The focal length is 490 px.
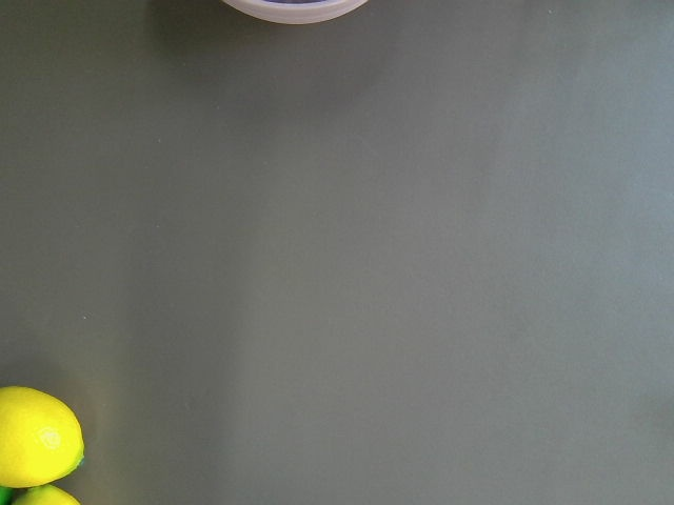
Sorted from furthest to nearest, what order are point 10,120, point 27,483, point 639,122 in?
point 639,122 → point 10,120 → point 27,483

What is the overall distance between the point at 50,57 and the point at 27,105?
43mm

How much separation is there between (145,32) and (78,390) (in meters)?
0.30

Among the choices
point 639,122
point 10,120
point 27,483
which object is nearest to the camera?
point 27,483

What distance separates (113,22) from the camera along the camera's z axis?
0.39 m

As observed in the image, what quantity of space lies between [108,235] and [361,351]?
0.752 ft

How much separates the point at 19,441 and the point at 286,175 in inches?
11.11

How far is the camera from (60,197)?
393 millimetres

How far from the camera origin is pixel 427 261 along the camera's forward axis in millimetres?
411

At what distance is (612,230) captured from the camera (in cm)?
41.8

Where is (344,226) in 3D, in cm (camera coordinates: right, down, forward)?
(0.5, -2.0, 40.6)

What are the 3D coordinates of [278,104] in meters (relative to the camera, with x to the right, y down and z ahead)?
(-0.049, -0.120, 0.399)

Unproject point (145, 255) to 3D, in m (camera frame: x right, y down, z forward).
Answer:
(-0.158, 0.003, 0.399)

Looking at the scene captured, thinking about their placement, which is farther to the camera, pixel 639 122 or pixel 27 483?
pixel 639 122

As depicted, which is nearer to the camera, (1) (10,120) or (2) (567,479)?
(1) (10,120)

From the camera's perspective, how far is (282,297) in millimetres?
406

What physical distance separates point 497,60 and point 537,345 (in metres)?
0.24

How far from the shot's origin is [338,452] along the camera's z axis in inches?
16.29

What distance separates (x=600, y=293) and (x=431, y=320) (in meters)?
0.15

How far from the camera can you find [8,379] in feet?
1.30

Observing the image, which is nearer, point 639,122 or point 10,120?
point 10,120

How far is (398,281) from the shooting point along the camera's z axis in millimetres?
410

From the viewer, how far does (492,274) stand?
1.359ft
